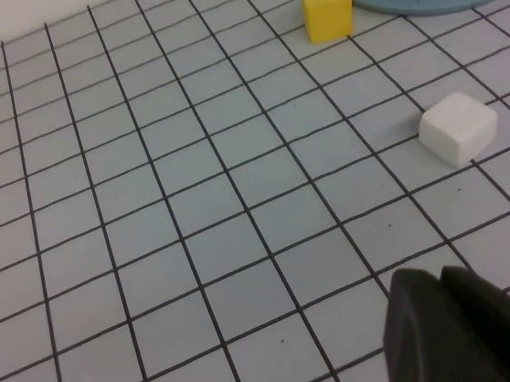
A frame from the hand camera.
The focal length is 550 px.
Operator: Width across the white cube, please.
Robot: 4.5 centimetres
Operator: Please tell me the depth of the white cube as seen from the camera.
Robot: 37.8 centimetres
